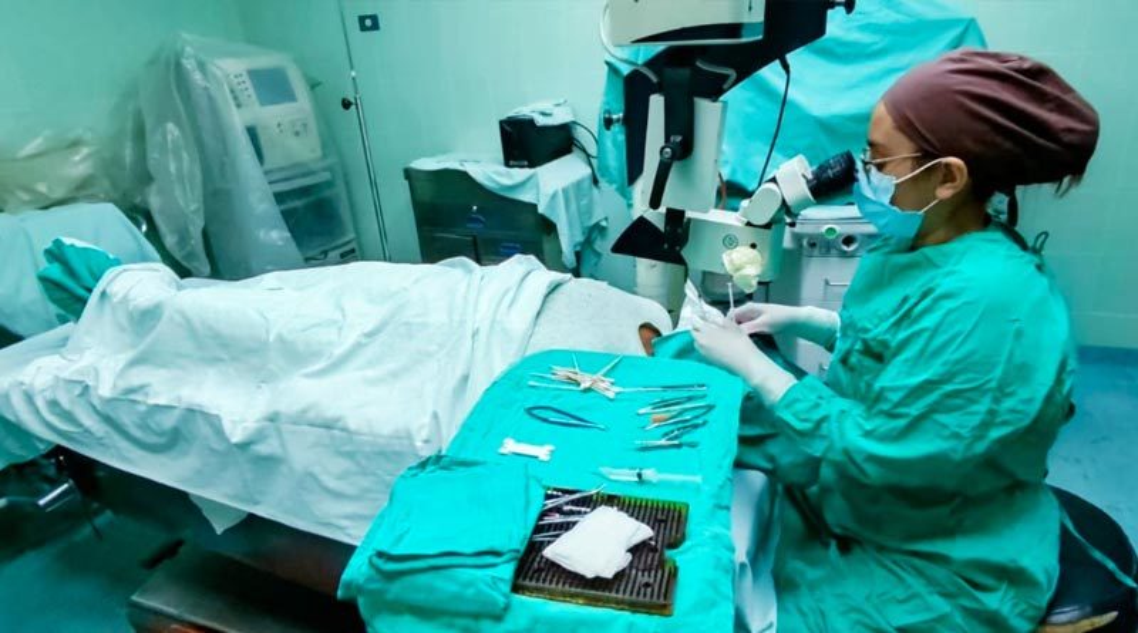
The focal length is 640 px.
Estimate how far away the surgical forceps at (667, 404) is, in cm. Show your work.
Edge pixels: (637, 414), (705, 394)
Actual size parallel to the image plane ≈ 10.5 cm
Apparent size = √((705 - 637)² + (414 - 394)²) = 71 px
Depth = focal length · actual size / apparent size = 640 · 10.5 / 71 = 94.6 cm
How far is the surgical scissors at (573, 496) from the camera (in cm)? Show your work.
Edge pixels: (543, 505), (601, 489)
Actual size parallel to the image plane ≈ 7.1 cm
Apparent size = √((601 - 543)² + (505 - 489)²) = 60 px
Depth = focal length · actual size / apparent size = 640 · 7.1 / 60 = 75.7 cm
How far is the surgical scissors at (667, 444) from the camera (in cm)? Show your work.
Edge pixels: (635, 446), (697, 442)
Actual size parallel to the image plane ≈ 8.3 cm
Apparent size = √((697 - 635)² + (446 - 442)²) = 62 px
Depth = focal length · actual size / apparent size = 640 · 8.3 / 62 = 85.7 cm
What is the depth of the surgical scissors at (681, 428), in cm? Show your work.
Edge pixels: (663, 440), (703, 417)
Actual size parallel to the image plane ≈ 6.4 cm
Apparent size = √((703 - 663)² + (440 - 417)²) = 46 px
Depth = focal length · actual size / apparent size = 640 · 6.4 / 46 = 89.0 cm
